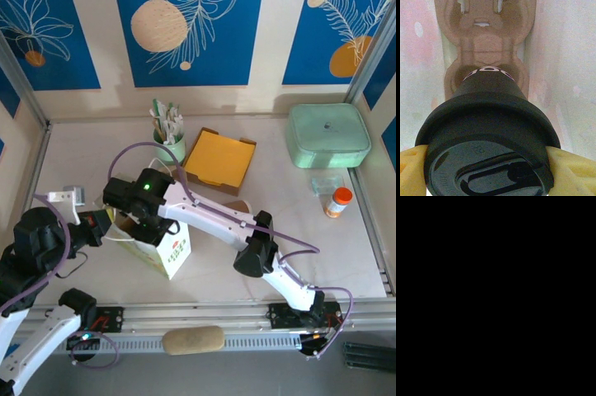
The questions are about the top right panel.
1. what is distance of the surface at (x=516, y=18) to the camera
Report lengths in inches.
About 6.9 inches
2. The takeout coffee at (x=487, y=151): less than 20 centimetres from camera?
Yep
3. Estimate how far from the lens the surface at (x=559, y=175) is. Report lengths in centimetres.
About 7.7 centimetres
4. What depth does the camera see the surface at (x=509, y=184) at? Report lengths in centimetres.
About 8.3 centimetres
